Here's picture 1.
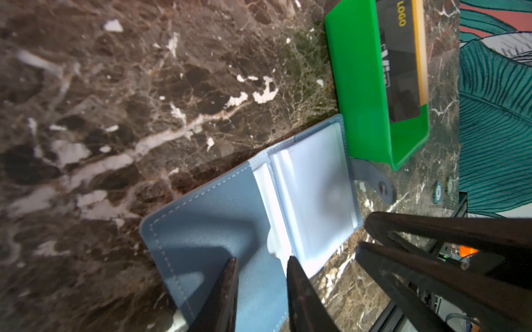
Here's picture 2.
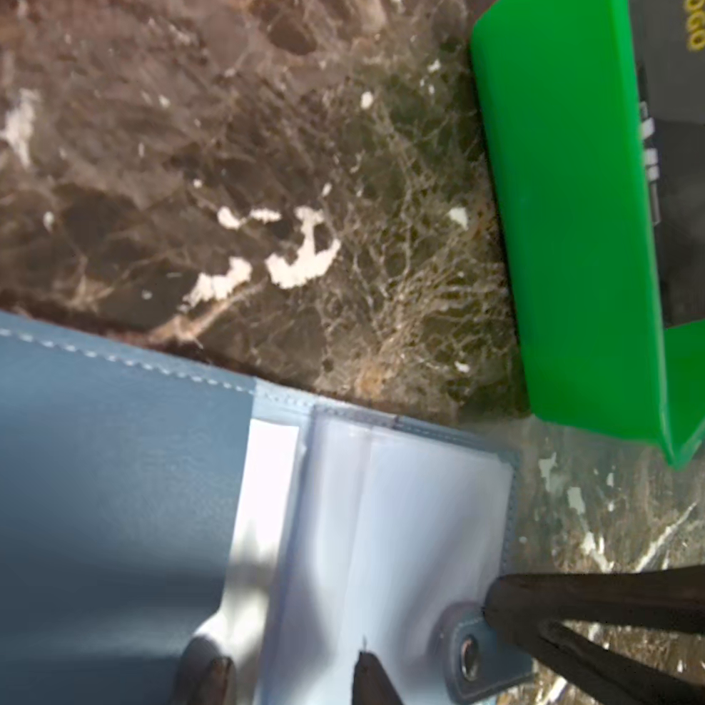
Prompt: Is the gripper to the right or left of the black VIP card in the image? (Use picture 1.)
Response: left

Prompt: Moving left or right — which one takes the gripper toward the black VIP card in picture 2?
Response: right

